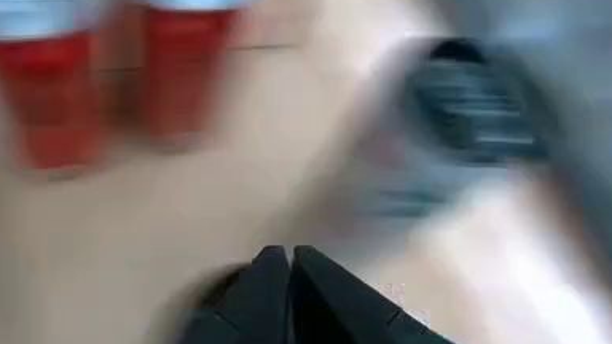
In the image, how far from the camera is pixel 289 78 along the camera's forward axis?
369 mm

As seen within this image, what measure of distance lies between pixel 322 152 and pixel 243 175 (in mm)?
61

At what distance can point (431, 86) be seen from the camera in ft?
0.61

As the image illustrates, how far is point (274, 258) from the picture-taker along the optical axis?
97 mm

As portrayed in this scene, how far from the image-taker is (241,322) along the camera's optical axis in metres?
0.07

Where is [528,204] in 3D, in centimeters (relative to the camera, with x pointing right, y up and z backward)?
(17.8, -2.7, -43.8)

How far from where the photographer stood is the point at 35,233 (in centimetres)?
26.9

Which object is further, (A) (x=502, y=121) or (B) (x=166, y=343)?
(B) (x=166, y=343)

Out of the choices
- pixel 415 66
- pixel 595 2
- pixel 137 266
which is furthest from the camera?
pixel 595 2

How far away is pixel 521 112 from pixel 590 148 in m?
1.72

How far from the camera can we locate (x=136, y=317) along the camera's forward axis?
0.27 m

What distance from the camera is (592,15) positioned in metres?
2.03

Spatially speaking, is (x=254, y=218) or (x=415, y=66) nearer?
(x=415, y=66)

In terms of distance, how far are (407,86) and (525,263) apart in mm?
279

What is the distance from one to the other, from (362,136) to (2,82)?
14.4cm

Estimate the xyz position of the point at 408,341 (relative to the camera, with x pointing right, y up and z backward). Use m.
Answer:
(0.013, -0.022, -0.068)

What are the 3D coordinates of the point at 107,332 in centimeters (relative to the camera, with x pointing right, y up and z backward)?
(-10.3, -8.3, -25.9)

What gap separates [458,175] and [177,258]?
16.9cm

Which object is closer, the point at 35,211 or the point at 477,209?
the point at 35,211

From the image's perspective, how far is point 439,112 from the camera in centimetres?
18.4

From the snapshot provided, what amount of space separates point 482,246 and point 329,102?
0.16 meters

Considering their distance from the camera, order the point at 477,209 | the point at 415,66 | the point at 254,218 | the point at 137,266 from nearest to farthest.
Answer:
the point at 415,66 < the point at 137,266 < the point at 254,218 < the point at 477,209

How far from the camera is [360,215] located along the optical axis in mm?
220
